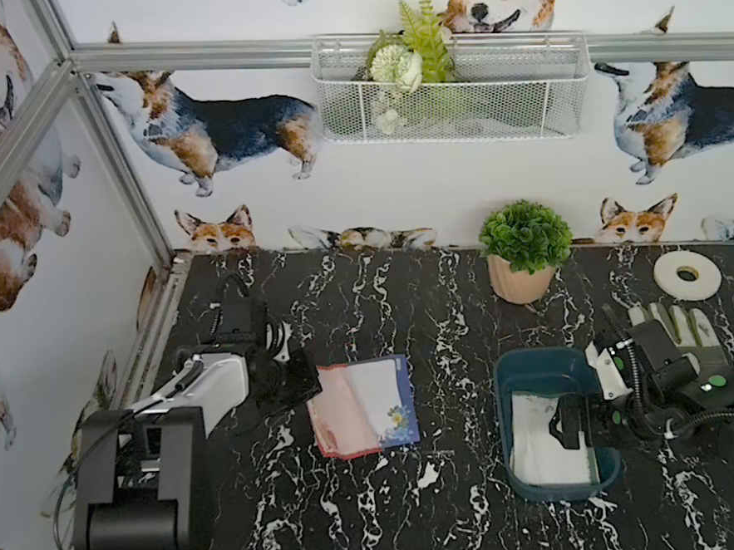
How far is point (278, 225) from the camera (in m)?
1.23
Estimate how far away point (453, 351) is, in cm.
108.6
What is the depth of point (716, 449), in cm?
57.9
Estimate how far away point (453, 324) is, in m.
1.12
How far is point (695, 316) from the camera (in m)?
1.11
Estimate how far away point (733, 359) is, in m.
1.07
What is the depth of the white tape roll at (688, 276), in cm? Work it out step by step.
True size ≈ 13.2 cm
Opposite edges: (653, 276), (722, 276)
Size in the image = 722 − 653 = 69 px
Focal length ≈ 620 px
Depth = focal length × true size / size in the image = 620 × 13.2 / 69 = 118.6 cm
